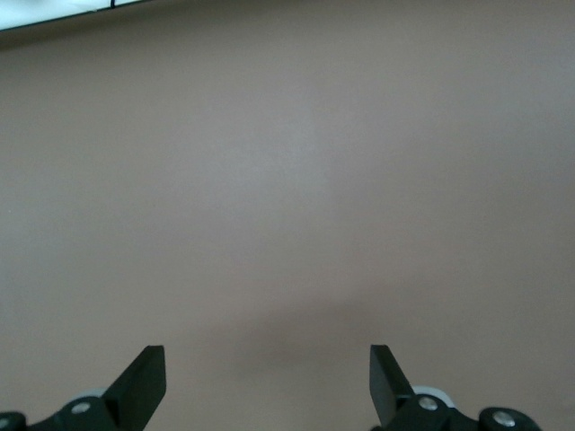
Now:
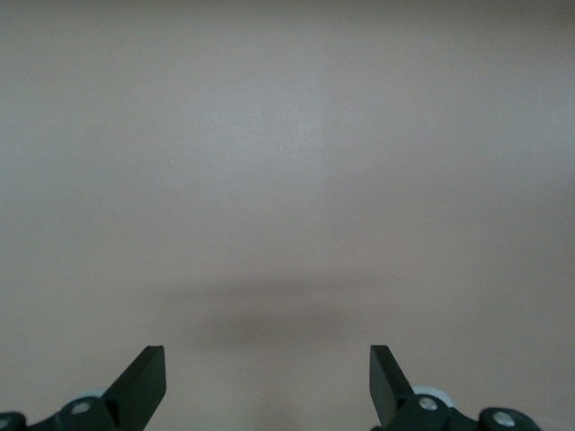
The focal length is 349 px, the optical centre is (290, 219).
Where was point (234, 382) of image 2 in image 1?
[278, 403]
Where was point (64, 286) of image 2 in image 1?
[95, 335]
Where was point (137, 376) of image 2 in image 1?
on the gripper
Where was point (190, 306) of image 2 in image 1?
[220, 333]
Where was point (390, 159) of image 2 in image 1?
[388, 150]
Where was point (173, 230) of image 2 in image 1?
[190, 260]
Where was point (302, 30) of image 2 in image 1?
[278, 46]
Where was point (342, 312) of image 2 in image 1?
[372, 311]
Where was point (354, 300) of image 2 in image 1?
[381, 297]
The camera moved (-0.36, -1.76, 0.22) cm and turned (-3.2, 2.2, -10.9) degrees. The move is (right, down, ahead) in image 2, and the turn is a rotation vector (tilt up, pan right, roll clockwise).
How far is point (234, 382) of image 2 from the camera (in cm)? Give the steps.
Same point in image 1: (278, 403)
Lens distortion: small
Without the rotation = (278, 403) rotated by (3.2, -2.2, 10.9) degrees = (233, 373)
Disparity in y = 373 - 382 = -9 px, too small to triangulate
Estimated depth: about 65.5 cm
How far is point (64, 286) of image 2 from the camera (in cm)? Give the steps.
Same point in image 1: (95, 335)
Lens distortion: small
Without the rotation = (95, 335) rotated by (3.2, -2.2, 10.9) degrees = (63, 276)
Disparity in y = 276 - 286 = -10 px
Pixels from centre = 276 - 219 = 57 px
Depth = (focal length * move down - pixels from centre * move ahead) / disparity = (349 * (-1.76) - 57 * 0.22) / (-10) = (-614.24 - 12.54) / (-10) = -626.78 / (-10) = 62.7 cm
